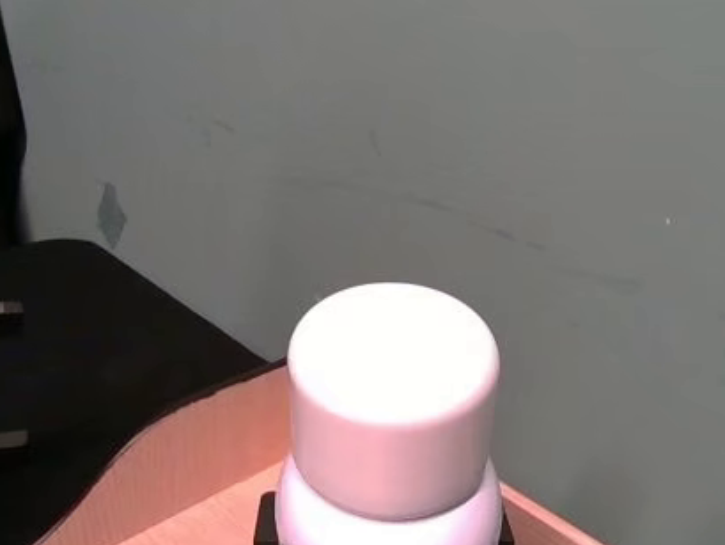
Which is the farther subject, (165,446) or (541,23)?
(541,23)

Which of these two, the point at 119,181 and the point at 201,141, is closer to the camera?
the point at 201,141

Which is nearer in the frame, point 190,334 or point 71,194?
point 190,334

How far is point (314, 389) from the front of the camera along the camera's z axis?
0.361 ft

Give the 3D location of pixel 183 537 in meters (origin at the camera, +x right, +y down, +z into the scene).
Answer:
(-0.076, 0.113, 0.291)

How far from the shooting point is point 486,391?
111 mm

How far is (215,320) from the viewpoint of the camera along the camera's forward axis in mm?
641

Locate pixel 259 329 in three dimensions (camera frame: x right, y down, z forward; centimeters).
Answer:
(-8.7, 4.9, 59.1)

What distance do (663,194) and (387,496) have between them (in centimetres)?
25.6

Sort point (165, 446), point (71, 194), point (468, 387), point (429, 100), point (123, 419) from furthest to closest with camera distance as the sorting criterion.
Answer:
point (71, 194)
point (123, 419)
point (429, 100)
point (165, 446)
point (468, 387)

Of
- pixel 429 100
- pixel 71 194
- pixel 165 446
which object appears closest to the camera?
pixel 165 446

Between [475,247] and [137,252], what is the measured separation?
1.443ft

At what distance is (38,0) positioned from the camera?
0.749 meters

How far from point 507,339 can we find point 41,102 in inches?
25.96

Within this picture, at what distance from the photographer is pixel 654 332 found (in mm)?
337

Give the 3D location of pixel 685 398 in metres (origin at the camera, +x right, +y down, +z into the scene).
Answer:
(0.154, 0.060, 0.333)

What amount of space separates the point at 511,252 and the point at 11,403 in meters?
0.376

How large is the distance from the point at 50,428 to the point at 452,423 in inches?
17.68

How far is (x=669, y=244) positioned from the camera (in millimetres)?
323

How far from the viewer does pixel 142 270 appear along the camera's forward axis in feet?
2.393

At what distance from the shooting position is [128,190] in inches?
27.86

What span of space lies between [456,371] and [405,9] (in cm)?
33.3

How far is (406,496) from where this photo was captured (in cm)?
11.2
